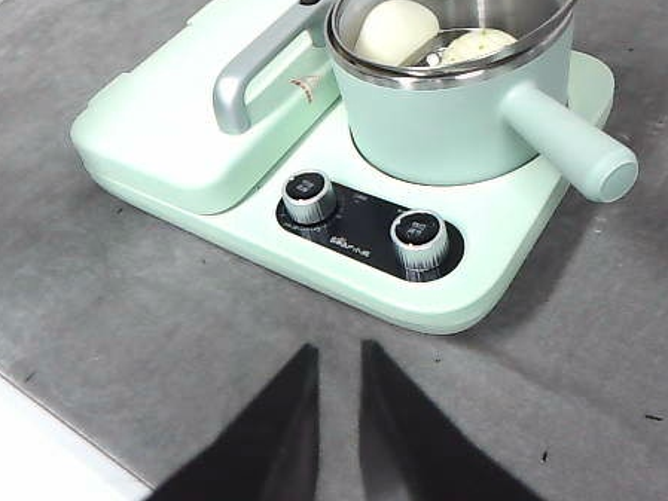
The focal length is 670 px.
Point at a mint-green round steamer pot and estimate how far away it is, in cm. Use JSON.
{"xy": [450, 125], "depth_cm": 39.8}
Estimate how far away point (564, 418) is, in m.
0.37
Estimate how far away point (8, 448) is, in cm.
43.5
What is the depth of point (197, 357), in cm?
45.3
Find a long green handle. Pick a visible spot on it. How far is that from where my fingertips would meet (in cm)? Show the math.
Where the fingertips would meet: pixel (341, 365), depth: about 12.3 cm
Long green handle: pixel (569, 140), depth: about 35.2 cm
Forward = object depth - fingertip depth = 35.2 - 12.3 = 22.9 cm
Right of the fingertips: about 12.1 cm
Down from the fingertips: about -6.3 cm
Total distance = sqrt(forward^2 + right^2 + down^2) = sqrt(22.9^2 + 12.1^2 + (-6.3)^2) = 26.7 cm
